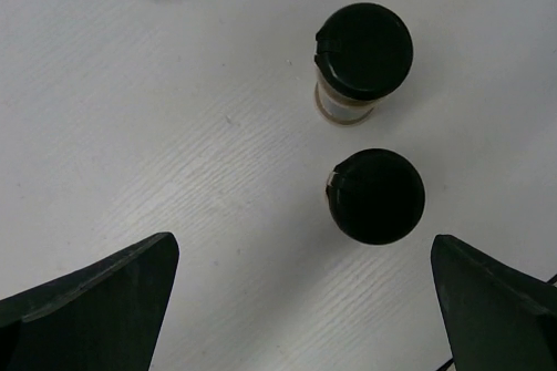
Forward gap along the approach axis between gripper tips and the tiny black-capped spice jar located at x=364, y=44? Answer in millimetres. Tell me briefly.

The tiny black-capped spice jar located at x=364, y=44: 78 mm.

How far apart sideways are the gripper tips and the tiny black-capped spice jar located at x=364, y=44, and in what direction? Answer in millimetres. Tell me briefly.

Close to 23 mm right.

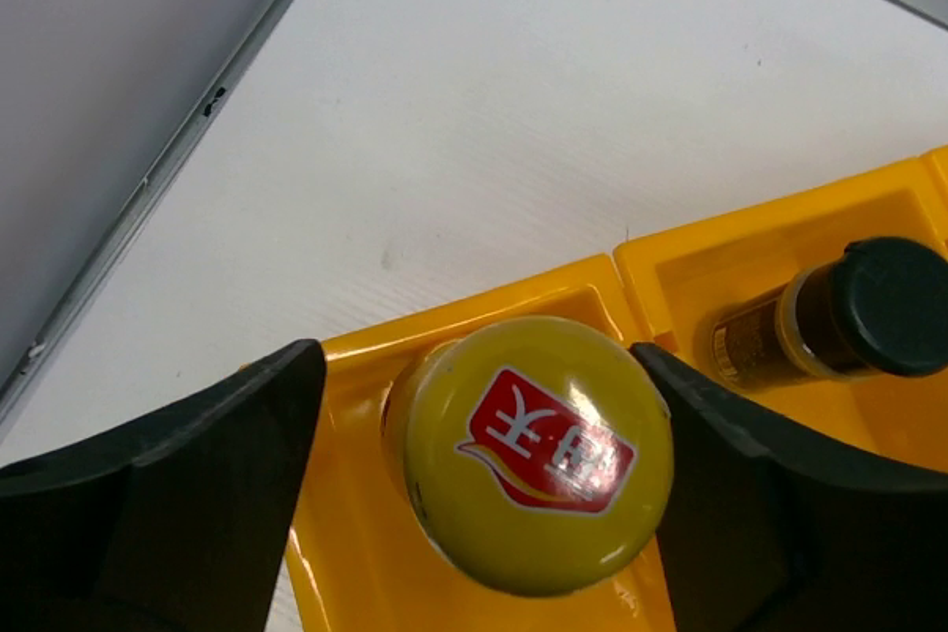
Forward gap along the approach axis between gripper tips and the tiny black-capped spice jar located at x=887, y=309? Answer in millimetres. Tell me briefly.

The tiny black-capped spice jar located at x=887, y=309: 22 mm.

How far apart sideways are the gripper tips and the yellow cap, and in what direction? Answer in millimetres. Tell me briefly.

Close to 10 mm right.

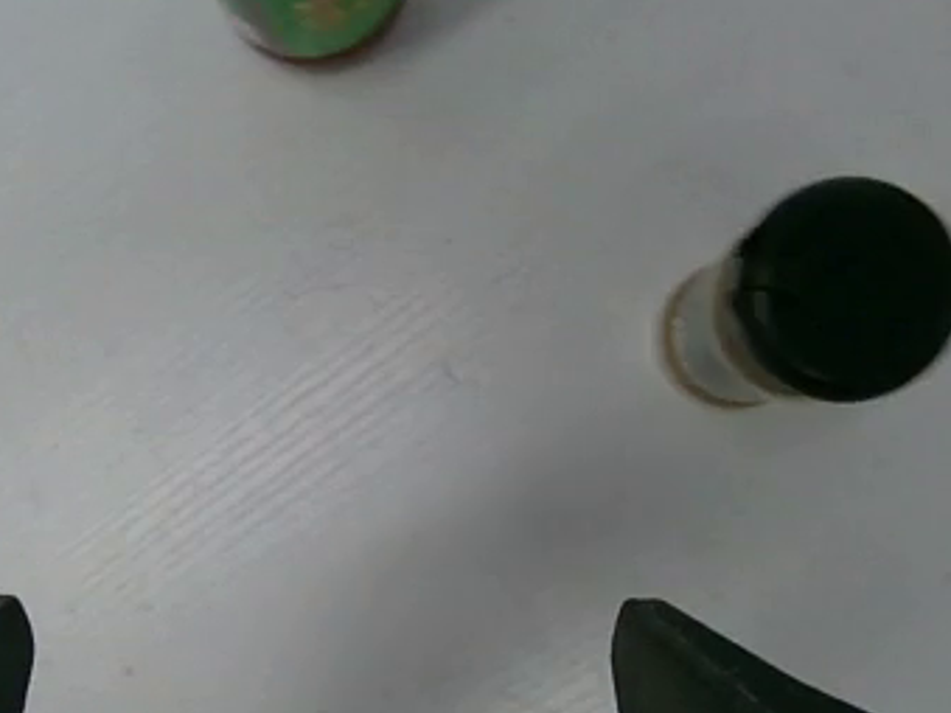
Forward gap along the approach axis between gripper tips and the tiny black-capped spice jar? Answer in millimetres. Tell me briefly.

The tiny black-capped spice jar: 70 mm.

How far apart sideways are the gripper tips and the tiny black-capped spice jar, and in what direction? Answer in millimetres. Tell me briefly.

Close to 90 mm right.

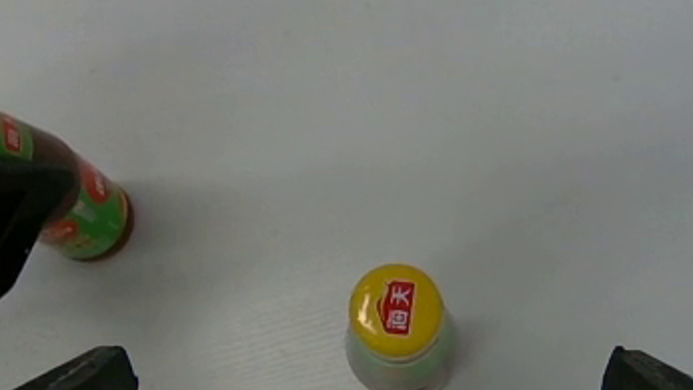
Forward gap along the approach axis between gripper tips and the yellow cap located at x=397, y=305? Answer in millimetres. Tell me briefly.

The yellow cap located at x=397, y=305: 84 mm.

How far apart sideways are the gripper tips and the yellow cap located at x=397, y=305, and in what direction? Answer in millimetres. Tell me briefly.

Close to 12 mm right.

